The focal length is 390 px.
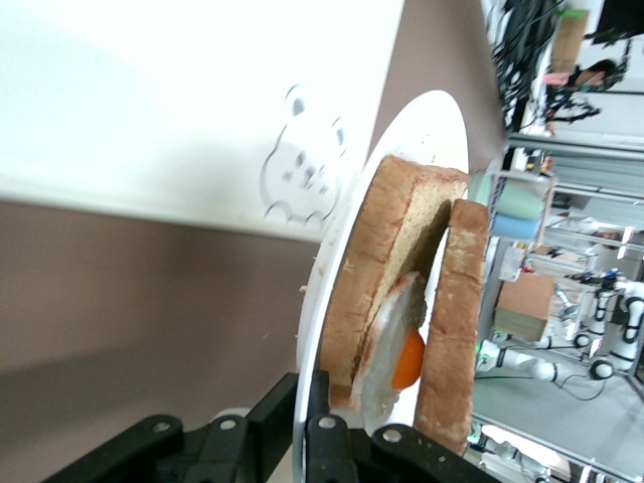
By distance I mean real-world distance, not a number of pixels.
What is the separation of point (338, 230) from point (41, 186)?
12.1 cm

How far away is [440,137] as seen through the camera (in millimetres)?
216

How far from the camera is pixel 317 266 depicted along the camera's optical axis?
0.17 m

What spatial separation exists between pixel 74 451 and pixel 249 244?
0.15 m

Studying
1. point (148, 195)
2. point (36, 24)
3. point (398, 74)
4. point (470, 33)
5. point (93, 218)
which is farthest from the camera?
point (470, 33)

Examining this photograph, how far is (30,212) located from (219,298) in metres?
0.13

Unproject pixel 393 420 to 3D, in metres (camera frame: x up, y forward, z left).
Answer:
(-0.108, 0.240, -0.043)

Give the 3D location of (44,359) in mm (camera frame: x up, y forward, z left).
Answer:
(-51, 173, 126)

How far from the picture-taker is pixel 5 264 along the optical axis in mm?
152

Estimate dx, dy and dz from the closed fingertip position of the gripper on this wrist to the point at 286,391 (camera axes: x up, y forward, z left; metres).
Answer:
(0.009, -0.021, 0.004)

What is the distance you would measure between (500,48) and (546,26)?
28.1cm

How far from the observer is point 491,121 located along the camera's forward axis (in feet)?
3.28

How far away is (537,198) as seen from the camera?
1034 mm

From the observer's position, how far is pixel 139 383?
0.721 feet

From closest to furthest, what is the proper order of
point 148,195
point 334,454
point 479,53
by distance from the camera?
point 334,454 < point 148,195 < point 479,53

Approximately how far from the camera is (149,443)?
0.343 feet

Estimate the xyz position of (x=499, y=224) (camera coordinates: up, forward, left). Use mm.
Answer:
(60, 1107, -497)

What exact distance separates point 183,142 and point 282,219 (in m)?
0.11

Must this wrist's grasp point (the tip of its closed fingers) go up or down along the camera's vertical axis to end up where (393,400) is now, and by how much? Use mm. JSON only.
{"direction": "down", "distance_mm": 21}

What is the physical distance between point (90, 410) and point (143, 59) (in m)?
0.17

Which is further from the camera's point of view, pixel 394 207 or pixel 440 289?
pixel 440 289

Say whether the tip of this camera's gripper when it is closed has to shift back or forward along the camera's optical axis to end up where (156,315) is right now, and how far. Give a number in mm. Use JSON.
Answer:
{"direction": "forward", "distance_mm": 56}

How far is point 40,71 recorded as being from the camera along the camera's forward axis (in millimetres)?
147

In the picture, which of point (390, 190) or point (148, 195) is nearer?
point (390, 190)

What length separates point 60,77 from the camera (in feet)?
0.50

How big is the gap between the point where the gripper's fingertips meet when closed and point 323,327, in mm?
29
